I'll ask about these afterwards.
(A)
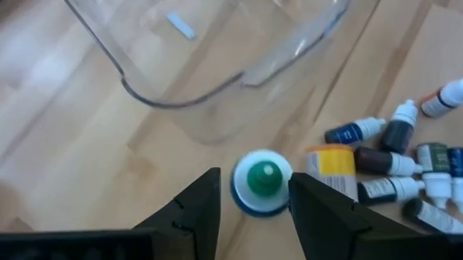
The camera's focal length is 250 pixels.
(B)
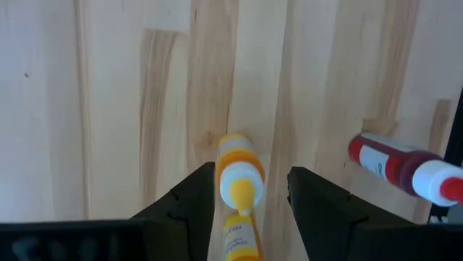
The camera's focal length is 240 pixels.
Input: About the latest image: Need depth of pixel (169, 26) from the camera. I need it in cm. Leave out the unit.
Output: 21.0
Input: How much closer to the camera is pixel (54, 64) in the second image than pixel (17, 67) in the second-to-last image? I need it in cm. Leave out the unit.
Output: 4.6
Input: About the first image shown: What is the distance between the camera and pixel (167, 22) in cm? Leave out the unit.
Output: 26.1
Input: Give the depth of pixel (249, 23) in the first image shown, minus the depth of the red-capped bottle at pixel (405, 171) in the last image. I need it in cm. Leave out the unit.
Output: 8.7
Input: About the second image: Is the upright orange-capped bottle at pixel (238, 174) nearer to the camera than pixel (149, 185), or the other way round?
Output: upright orange-capped bottle at pixel (238, 174)
